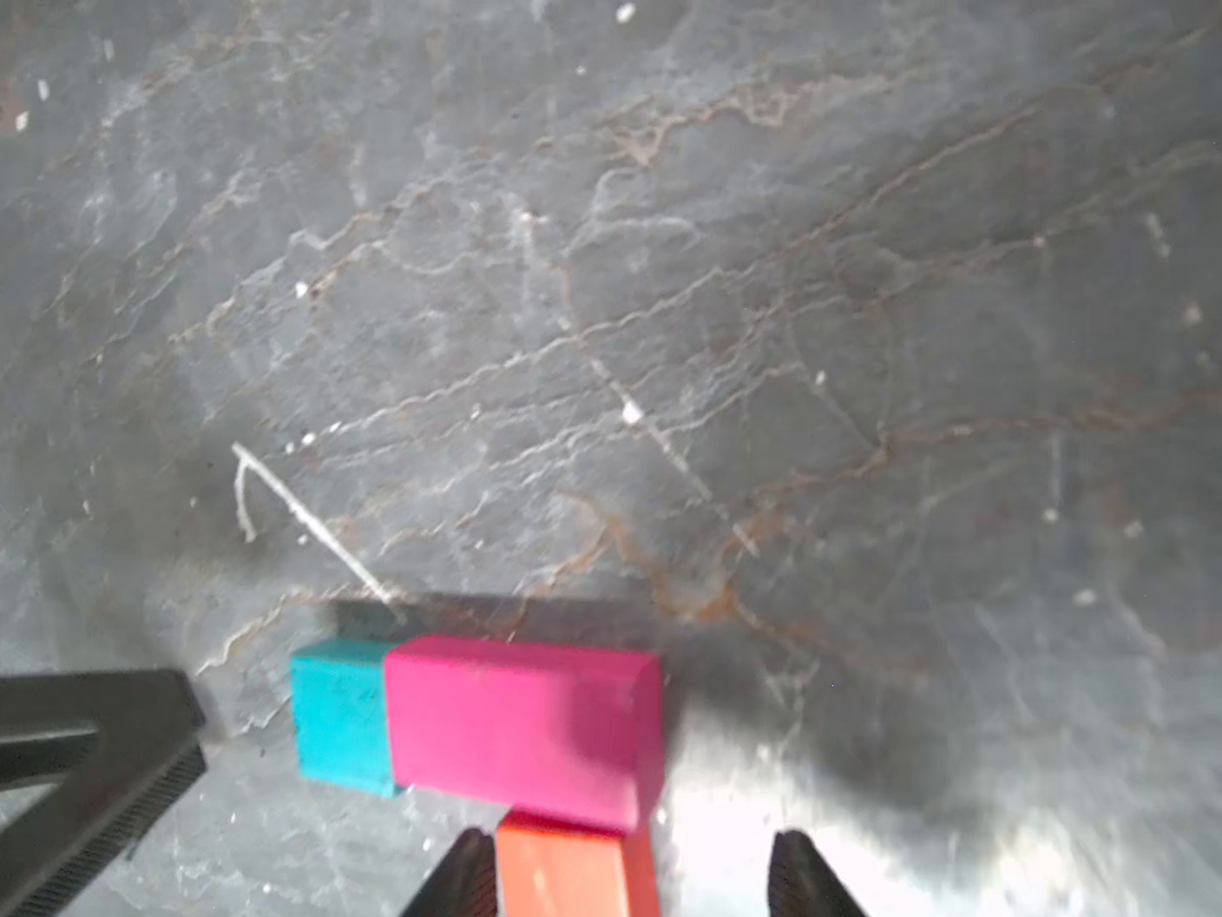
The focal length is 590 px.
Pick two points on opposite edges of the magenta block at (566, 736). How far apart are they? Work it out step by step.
Physical size ≈ 6.1 cm
Endpoints: (388, 722), (662, 745)
Apparent size = √((662 - 388)² + (745 - 722)²) = 275 px
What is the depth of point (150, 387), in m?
0.17
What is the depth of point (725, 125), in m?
0.10
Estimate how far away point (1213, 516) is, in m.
0.09
